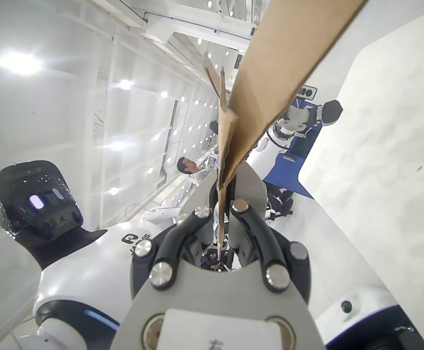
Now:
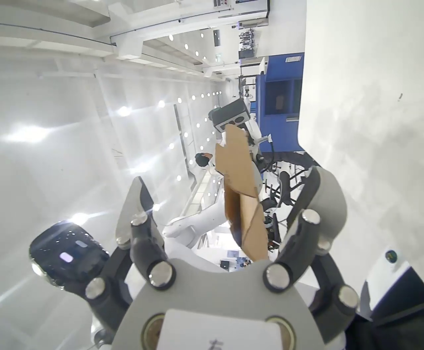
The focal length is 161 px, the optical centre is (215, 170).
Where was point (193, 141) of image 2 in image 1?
[179, 141]
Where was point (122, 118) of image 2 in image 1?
[119, 90]
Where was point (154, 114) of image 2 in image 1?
[152, 100]
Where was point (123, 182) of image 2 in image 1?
[91, 152]
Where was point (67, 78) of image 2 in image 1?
[84, 26]
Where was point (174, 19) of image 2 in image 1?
[210, 27]
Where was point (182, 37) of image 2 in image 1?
[209, 46]
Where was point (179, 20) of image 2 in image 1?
[214, 30]
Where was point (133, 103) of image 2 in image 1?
[137, 81]
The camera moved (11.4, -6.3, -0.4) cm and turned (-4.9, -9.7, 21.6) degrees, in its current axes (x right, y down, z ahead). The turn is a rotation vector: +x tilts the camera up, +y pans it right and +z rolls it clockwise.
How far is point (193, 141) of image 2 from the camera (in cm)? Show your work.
Same point in image 1: (179, 141)
Lens distortion: small
With the camera's turn undone = (179, 141) rotated by (4.9, 9.7, -21.6) degrees = (195, 138)
Disparity in y = 138 - 141 = -3 px, too small to triangulate
Depth: about 711.6 cm
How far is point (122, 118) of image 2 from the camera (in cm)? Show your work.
Same point in image 1: (119, 90)
Lens distortion: too large to triangulate
Depth: about 428.0 cm
